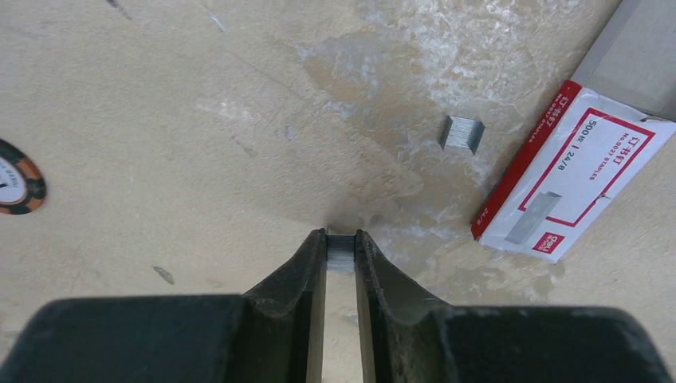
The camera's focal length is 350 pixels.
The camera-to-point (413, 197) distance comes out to 14.8 cm.
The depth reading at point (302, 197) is 15.0 cm.
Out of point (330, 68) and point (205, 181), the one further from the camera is point (205, 181).
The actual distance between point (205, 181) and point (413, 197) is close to 8.9 cm.
